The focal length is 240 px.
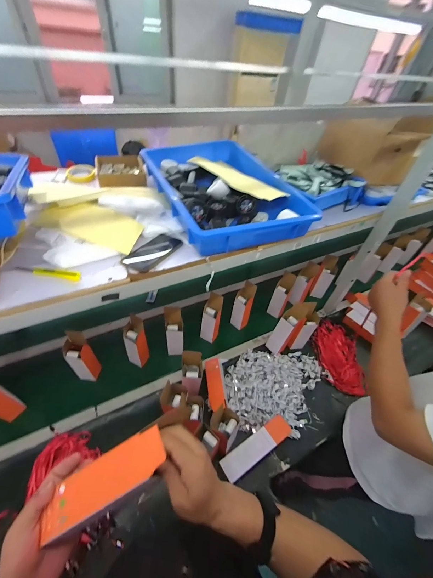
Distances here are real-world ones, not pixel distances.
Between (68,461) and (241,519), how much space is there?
0.281 metres

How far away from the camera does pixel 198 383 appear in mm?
794

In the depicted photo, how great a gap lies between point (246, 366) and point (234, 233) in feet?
1.887

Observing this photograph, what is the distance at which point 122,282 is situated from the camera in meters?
0.541

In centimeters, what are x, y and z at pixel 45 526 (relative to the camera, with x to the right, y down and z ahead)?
(-22.8, 31.6, 31.1)

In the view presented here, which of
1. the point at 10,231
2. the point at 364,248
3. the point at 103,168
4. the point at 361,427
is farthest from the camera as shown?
the point at 364,248

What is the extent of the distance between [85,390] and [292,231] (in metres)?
1.044

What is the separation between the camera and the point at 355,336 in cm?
114.8

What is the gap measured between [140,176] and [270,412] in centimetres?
94.3

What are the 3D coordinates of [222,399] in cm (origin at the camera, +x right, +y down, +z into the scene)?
(2.1, 36.8, 79.1)

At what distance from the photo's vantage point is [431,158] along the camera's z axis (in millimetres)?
731

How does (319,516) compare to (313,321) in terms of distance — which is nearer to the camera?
(313,321)

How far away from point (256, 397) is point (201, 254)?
1.880 feet

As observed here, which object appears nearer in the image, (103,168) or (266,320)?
(103,168)

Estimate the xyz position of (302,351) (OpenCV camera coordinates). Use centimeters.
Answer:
(38.1, 27.5, 105.8)

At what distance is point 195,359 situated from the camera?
0.774 m

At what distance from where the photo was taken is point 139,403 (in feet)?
2.788

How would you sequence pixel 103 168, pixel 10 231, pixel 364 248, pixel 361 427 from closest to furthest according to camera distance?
pixel 10 231 < pixel 361 427 < pixel 103 168 < pixel 364 248

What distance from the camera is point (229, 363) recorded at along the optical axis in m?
0.988

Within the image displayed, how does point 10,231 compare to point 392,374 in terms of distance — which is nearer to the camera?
point 10,231

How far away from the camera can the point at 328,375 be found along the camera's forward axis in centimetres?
98.0

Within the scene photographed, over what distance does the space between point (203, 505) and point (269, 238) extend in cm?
56.6

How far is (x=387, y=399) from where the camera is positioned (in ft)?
1.635
